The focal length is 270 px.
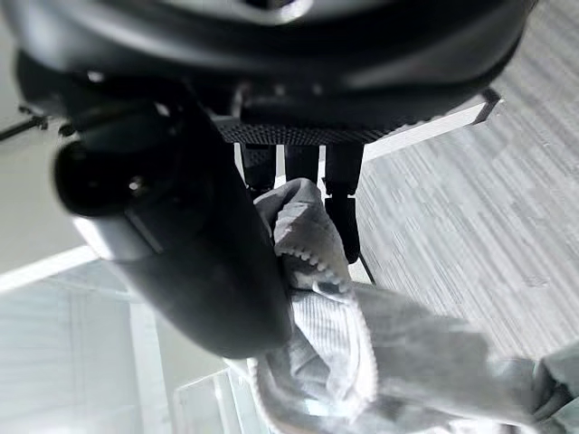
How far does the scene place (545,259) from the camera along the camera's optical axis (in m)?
0.895

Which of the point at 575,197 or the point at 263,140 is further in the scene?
the point at 575,197

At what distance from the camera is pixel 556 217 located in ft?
2.665

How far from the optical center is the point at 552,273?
2.908 feet

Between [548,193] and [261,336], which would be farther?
[548,193]

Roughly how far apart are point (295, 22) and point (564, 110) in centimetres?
100.7

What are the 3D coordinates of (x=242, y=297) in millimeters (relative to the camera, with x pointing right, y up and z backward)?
(-11, -18, -67)

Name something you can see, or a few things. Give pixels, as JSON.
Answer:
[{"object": "ribbed cuff", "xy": [318, 318]}]

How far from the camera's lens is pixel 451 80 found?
0.184ft

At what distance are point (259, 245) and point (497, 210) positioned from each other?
1244 mm

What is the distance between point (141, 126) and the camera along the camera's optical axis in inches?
1.79

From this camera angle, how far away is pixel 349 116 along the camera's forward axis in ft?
0.208

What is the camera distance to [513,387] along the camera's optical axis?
5.07 inches

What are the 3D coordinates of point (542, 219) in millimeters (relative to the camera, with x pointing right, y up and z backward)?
(802, 22, -861)

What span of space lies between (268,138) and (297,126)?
1.3 centimetres

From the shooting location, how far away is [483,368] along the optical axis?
12.5cm

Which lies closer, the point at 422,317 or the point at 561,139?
the point at 422,317

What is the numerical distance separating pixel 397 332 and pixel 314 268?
64mm
